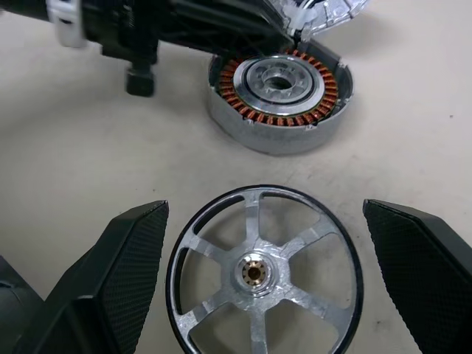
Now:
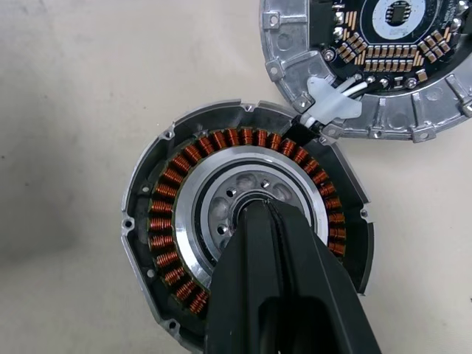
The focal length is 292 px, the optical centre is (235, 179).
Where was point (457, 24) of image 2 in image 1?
out of view
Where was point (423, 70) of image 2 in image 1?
out of view
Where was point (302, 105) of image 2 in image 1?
[285, 24]
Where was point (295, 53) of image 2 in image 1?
out of view
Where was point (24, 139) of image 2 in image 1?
hidden
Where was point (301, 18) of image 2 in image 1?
out of view
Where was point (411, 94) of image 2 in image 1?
out of view
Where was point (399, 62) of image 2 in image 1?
out of view
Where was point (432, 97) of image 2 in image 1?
out of view
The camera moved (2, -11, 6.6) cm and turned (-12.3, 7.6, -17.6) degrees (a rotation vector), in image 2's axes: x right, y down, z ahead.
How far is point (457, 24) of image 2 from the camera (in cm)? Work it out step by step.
Same point in image 1: out of view, so can't triangulate
Estimated depth: about 9.9 cm
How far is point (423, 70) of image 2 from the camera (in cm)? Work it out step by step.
Same point in image 1: out of view, so can't triangulate
Estimated depth: about 10.7 cm
